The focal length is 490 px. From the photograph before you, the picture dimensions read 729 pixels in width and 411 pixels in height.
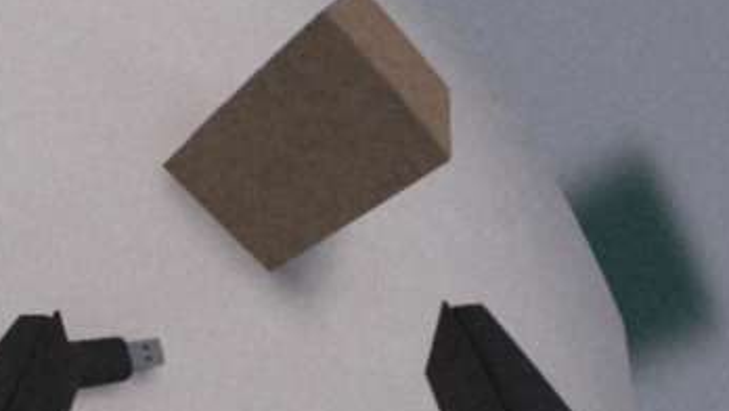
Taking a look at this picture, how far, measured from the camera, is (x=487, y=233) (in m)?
0.474

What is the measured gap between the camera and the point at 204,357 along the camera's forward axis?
0.492 ft

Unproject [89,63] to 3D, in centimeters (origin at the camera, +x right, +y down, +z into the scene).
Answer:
(-10.9, -6.0, 17.1)

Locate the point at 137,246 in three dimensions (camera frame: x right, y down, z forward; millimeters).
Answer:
(-75, 13, 150)

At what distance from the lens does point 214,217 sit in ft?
0.609

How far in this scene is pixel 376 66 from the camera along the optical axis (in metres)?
0.146

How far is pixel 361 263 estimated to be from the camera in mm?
259

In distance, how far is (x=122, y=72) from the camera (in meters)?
0.185

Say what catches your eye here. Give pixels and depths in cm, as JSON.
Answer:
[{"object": "plug", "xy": [114, 359], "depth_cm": 11.3}, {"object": "box", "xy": [319, 133], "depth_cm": 16.0}]

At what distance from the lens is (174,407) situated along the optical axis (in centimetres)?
13.1

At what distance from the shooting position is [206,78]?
0.231 metres
